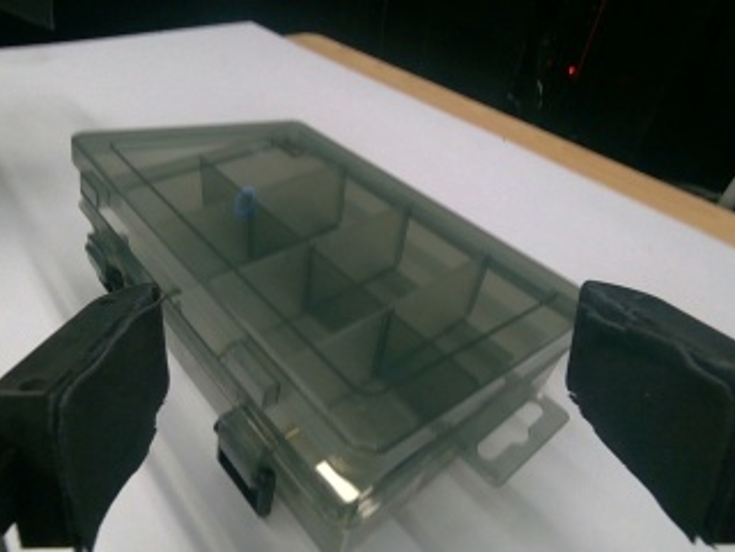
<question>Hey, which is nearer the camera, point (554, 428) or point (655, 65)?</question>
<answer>Point (554, 428)</answer>
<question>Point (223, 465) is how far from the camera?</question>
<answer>0.169 m</answer>
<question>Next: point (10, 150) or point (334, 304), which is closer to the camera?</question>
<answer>Point (334, 304)</answer>
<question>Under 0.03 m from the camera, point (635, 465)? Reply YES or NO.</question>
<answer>NO</answer>
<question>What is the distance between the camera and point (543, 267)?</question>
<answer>0.216 m</answer>
